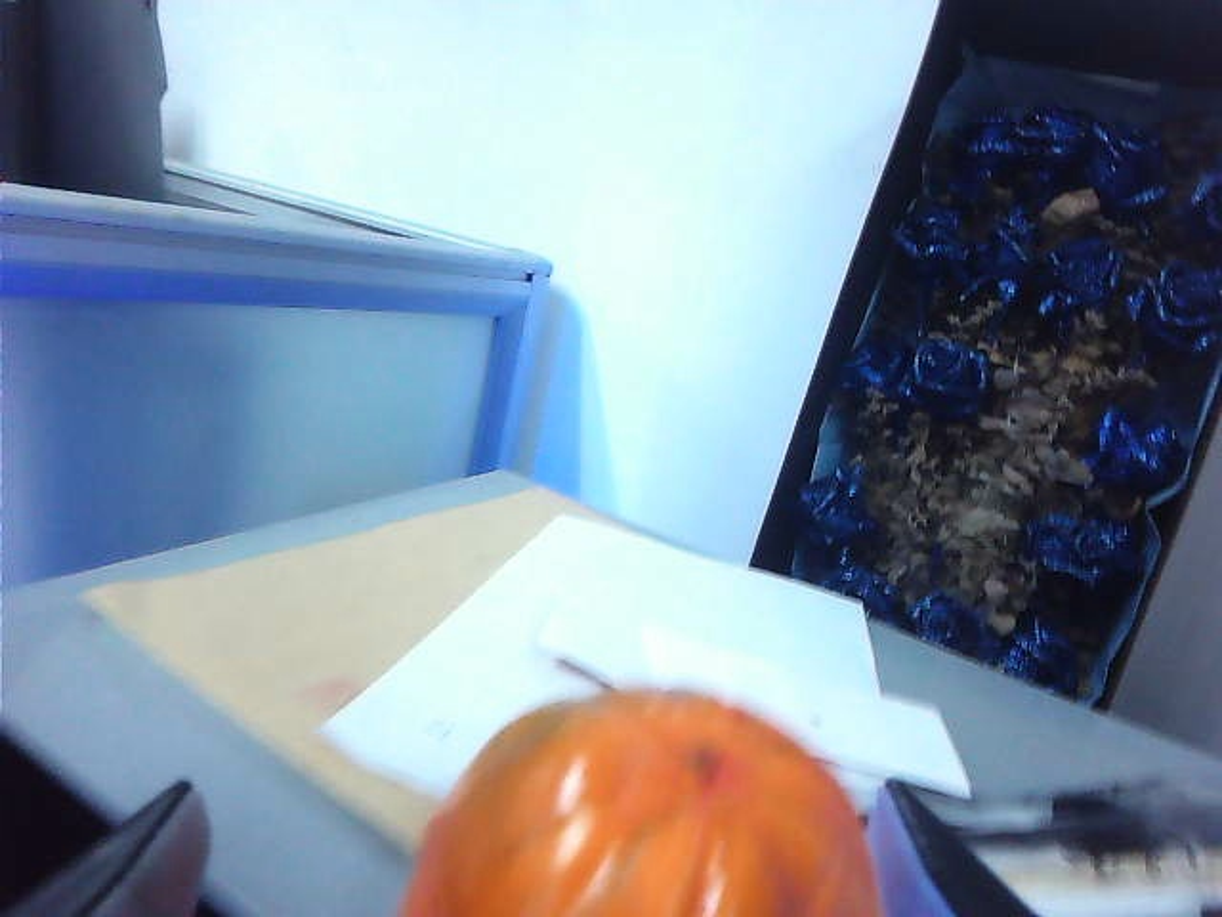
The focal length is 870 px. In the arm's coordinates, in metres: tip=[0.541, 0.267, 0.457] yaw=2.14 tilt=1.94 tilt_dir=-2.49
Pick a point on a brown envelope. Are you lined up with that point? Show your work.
Brown envelope: pixel (287, 629)
Where the gripper would land if lowered vertically: below the image
Error right in the image ≈ -0.084 m
Error up in the image ≈ 0.171 m
Image right, in the arm's axes = (cos(yaw), sin(yaw)) = (cos(2.14), sin(2.14)) = (-0.539, 0.842)
Image up, in the arm's axes = (-sin(yaw), cos(yaw)) = (-0.842, -0.539)
Move = error right · image right + error up · image up = -0.084 · (-0.539, 0.842) + 0.171 · (-0.842, -0.539) = (-0.099, -0.163) m
New position = tip + move = (0.541, 0.267) + (-0.099, -0.163) = (0.442, 0.104) m
Length of the move = √((-0.099)² + (-0.163)²) = 0.191 m
Lined up (within 0.02 m)? 0.191 ≥ 0.02, so no
